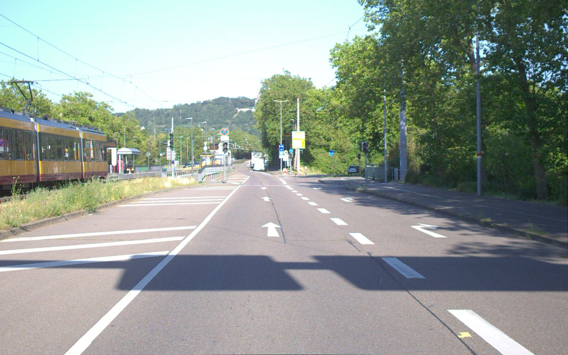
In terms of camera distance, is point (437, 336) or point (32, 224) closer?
point (437, 336)

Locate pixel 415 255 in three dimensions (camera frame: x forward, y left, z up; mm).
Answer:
(17359, -2277, -1381)

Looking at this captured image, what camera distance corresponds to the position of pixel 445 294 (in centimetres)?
1196

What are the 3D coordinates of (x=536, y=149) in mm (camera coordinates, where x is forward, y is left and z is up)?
(40140, -10088, 960)

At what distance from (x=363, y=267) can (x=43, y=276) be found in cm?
469

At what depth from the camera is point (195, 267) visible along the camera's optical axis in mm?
14567

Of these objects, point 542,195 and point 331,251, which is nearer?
point 331,251

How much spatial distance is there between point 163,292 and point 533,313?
4190 millimetres

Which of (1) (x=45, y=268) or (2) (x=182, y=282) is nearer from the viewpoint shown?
(2) (x=182, y=282)

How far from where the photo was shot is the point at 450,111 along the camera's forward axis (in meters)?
54.8

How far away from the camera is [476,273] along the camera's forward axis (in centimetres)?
1448

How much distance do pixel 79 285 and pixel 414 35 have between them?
34740 mm

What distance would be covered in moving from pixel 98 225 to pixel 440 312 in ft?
47.9

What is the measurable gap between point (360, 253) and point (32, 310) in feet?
27.1

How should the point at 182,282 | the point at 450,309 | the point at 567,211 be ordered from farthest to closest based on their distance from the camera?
the point at 567,211 > the point at 182,282 > the point at 450,309

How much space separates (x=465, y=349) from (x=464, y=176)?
45.3m

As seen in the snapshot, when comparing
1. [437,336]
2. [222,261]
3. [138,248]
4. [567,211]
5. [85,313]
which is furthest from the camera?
[567,211]

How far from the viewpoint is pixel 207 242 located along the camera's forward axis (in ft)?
64.4

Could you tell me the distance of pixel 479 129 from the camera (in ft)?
150

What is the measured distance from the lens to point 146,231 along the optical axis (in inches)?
867

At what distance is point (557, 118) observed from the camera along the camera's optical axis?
3586cm

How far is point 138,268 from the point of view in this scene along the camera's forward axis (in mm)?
14427

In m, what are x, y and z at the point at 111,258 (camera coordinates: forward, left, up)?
(15.74, 2.66, -1.30)
